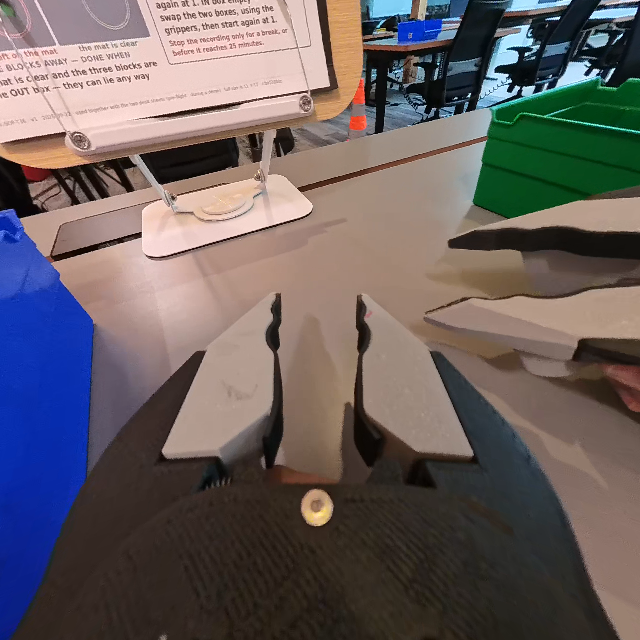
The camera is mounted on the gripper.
How much farther the surface at (639, 46) is than the surface at (14, 222) from the camera: 108.9 centimeters.
The photo places the surface at (69, 303) at a depth of 22.0 centimeters.
Measured point to point, the surface at (5, 419) and the surface at (520, 161) are 44.6 centimeters apart.
The photo places the surface at (213, 189) at a depth of 43.5 centimeters.
When the surface at (5, 419) and the surface at (490, 505) are compared by distance to the camera, the closer is the surface at (490, 505).
The distance between the lens and the surface at (520, 161) is 28.3 centimeters.
